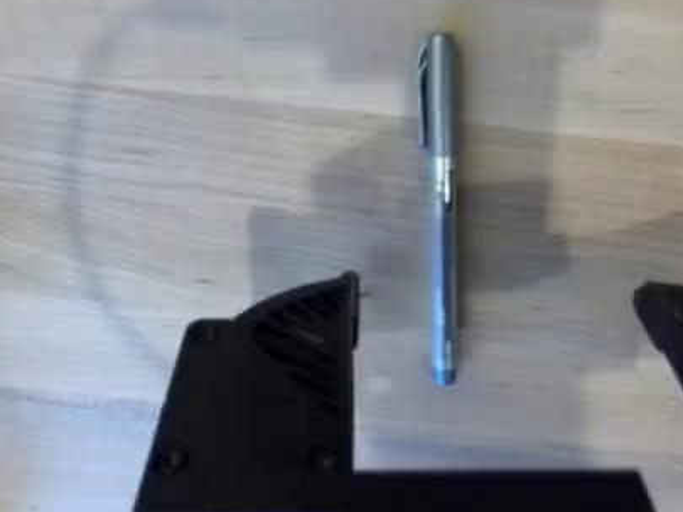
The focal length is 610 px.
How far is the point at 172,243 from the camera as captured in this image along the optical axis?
0.850 ft

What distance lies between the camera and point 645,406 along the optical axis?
264 millimetres

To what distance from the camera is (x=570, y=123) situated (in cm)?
23.8

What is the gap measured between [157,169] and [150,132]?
1.5 cm

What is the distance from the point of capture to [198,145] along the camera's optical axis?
0.818 ft

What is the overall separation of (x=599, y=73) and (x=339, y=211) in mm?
114

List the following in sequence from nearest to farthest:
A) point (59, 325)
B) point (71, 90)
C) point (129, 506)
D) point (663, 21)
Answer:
point (663, 21), point (71, 90), point (59, 325), point (129, 506)

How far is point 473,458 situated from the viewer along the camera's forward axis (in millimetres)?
275

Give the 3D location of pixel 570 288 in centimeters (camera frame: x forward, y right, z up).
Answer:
(25.4, 9.6, -1.4)

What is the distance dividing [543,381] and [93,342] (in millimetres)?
197

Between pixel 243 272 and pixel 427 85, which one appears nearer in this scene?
pixel 427 85

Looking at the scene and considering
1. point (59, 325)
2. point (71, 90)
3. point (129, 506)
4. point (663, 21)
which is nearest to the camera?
point (663, 21)

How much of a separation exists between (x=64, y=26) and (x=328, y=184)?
11.9 cm

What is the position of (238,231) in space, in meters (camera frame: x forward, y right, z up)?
(0.256, -0.043, 0.010)

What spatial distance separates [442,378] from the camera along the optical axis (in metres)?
0.259

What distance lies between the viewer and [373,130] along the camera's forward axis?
0.799ft

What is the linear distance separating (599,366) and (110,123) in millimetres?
227

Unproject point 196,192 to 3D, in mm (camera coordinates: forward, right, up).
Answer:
(254, -59, 26)

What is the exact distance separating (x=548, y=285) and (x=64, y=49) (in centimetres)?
21.6

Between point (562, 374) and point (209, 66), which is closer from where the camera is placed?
point (209, 66)

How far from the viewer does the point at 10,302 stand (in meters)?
0.270

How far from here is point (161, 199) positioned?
25.5 cm
